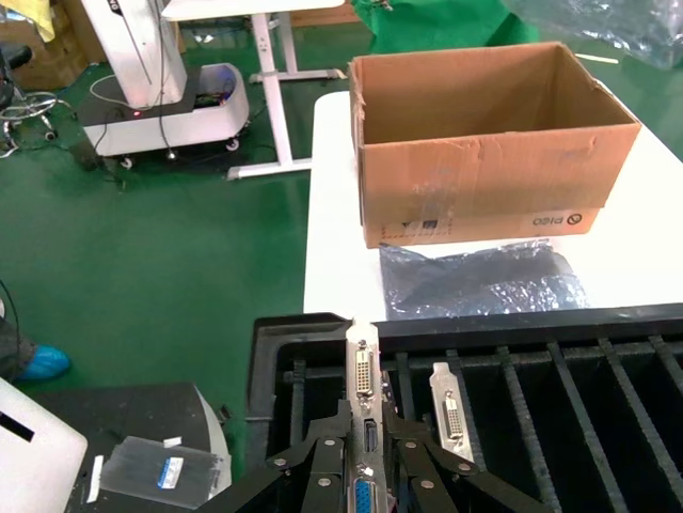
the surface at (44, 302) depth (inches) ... 58.1
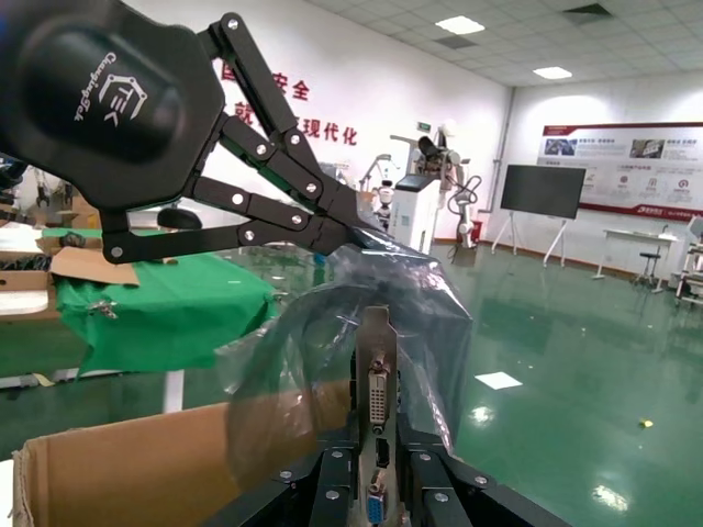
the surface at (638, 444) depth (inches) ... 85.8
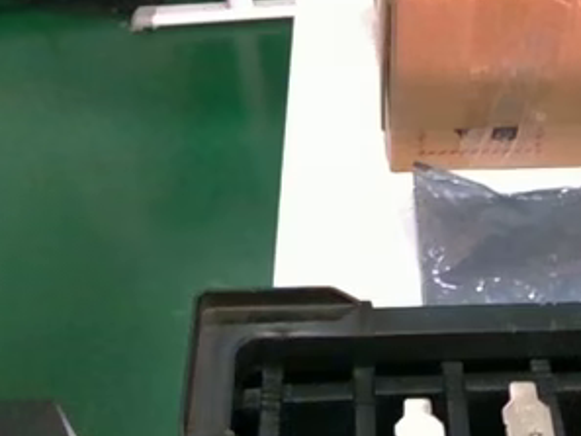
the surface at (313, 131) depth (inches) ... 24.8
